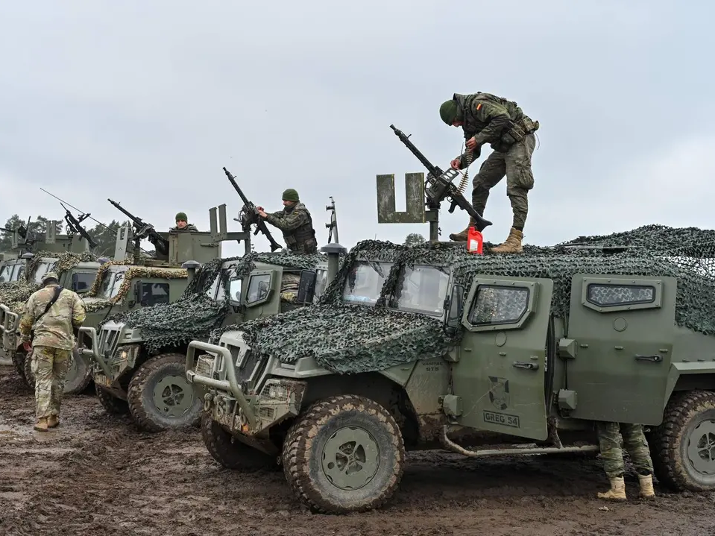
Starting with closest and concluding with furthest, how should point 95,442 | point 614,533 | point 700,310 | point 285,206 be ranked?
1. point 614,533
2. point 700,310
3. point 95,442
4. point 285,206

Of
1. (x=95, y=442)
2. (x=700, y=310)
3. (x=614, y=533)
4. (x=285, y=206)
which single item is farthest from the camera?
(x=285, y=206)

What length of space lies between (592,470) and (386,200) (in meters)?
2.90

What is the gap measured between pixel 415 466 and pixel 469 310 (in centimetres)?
181

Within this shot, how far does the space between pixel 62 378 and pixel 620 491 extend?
6.00 meters

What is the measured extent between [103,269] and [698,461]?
8.53 metres

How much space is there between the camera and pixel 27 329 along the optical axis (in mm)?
9854

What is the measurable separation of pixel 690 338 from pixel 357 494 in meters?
2.66

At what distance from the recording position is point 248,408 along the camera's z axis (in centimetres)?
609

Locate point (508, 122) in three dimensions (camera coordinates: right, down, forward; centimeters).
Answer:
(132, -127, 810)

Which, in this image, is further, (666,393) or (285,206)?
(285,206)

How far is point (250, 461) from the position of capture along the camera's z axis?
7379 mm

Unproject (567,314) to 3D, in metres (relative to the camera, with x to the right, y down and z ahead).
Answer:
(1.52, 0.34, 6.71)

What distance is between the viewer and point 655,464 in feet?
22.7

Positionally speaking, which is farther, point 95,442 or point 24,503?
point 95,442

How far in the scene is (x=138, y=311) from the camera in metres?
10.1

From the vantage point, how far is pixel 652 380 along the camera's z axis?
6.46 m

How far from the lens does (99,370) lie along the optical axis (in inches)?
382

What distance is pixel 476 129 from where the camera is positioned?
8.33 m

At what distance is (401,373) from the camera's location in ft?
20.7

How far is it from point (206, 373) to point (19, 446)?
283cm

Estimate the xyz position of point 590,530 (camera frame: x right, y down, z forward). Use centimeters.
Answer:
(145, 164, 579)

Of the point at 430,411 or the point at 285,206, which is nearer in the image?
the point at 430,411
